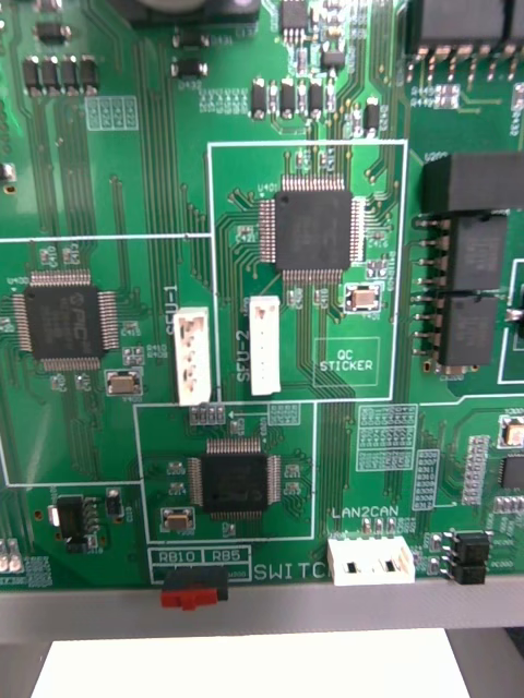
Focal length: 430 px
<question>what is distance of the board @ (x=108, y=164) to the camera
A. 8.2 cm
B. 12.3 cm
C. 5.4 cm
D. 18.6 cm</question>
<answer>C</answer>
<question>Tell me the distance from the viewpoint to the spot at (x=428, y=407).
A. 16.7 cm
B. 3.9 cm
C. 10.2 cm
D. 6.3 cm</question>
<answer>D</answer>
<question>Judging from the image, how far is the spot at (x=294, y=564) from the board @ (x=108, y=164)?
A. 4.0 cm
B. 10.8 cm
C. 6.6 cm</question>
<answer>C</answer>
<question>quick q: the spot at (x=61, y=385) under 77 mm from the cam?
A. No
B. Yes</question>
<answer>B</answer>
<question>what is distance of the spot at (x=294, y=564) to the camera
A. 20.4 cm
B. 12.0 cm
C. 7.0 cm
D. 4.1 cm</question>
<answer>C</answer>
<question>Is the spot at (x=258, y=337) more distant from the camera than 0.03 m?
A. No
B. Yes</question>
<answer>B</answer>
